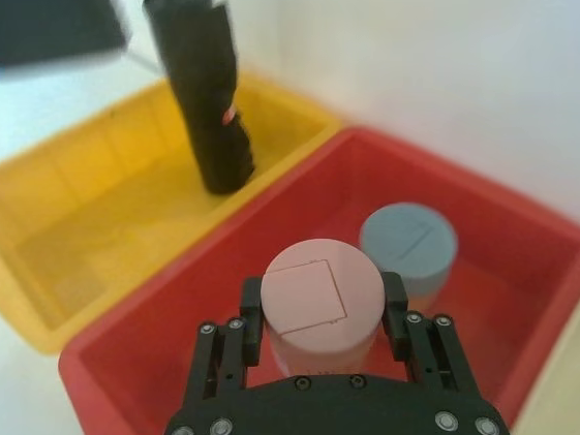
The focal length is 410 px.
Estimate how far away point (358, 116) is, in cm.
32.8
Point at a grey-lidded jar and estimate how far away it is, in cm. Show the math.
Position in the image: (407, 242)
Edges: (378, 210), (447, 276)
Size in the image = √((447 - 378)² + (276 - 210)²) = 95 px
Physical size ≈ 5.1 cm
Distance from the camera = focal length · physical size / size in the image = 410 · 5.1 / 95 = 22.0 cm
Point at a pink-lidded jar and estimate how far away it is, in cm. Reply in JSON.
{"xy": [309, 315], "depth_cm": 15.4}
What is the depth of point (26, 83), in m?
0.529
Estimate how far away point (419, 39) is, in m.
0.253
